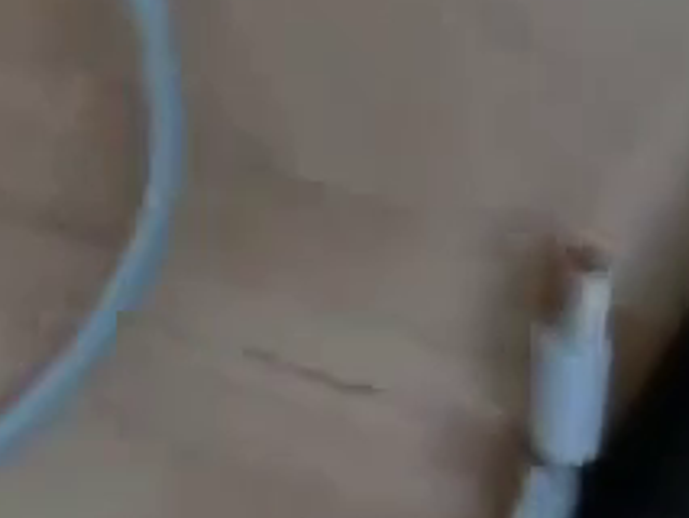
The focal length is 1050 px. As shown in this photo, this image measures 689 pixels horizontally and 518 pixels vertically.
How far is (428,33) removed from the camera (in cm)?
15.5

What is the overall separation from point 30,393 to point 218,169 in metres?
0.043

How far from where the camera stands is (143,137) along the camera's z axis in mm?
148

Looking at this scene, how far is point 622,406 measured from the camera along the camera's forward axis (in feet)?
0.578

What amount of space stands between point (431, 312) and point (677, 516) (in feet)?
0.164

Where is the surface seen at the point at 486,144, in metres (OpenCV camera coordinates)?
(0.019, -0.016, 0.162)

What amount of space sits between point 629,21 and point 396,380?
0.060 metres

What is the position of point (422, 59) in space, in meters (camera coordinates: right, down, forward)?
(0.010, -0.027, 0.156)

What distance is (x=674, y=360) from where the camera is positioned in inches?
6.89

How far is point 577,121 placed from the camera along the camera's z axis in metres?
0.164

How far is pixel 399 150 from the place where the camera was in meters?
0.158

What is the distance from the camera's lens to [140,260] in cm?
15.1

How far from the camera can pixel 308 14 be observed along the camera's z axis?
0.150 m

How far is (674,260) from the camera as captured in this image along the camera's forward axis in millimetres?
174

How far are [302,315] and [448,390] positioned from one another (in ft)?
0.089

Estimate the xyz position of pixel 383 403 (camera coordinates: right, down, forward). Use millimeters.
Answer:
(5, 23, 168)

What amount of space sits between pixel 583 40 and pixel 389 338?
0.163ft

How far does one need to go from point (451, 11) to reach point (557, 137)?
0.025 meters
